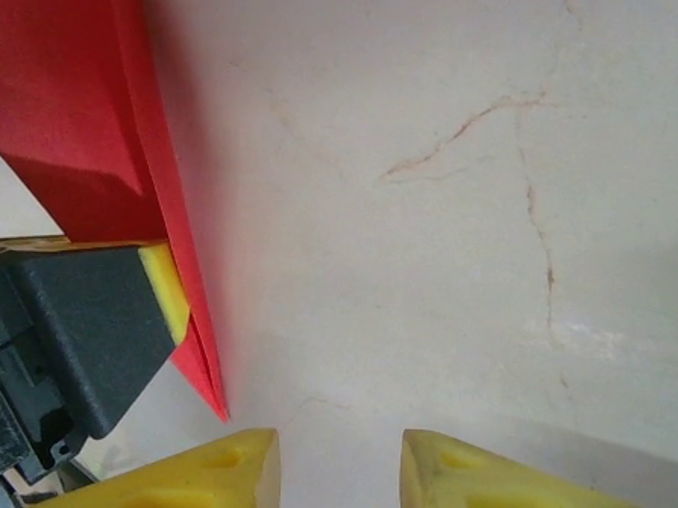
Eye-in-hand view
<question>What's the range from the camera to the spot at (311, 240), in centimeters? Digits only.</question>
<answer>17.0</answer>
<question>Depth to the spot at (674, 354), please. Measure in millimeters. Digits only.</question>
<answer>105</answer>
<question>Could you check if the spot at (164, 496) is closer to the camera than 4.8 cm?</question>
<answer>No.</answer>
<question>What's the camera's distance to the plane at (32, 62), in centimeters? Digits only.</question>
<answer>20.6</answer>
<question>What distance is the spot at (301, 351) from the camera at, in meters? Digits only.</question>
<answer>0.192</answer>
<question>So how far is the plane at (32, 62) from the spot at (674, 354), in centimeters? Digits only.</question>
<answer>21.2</answer>
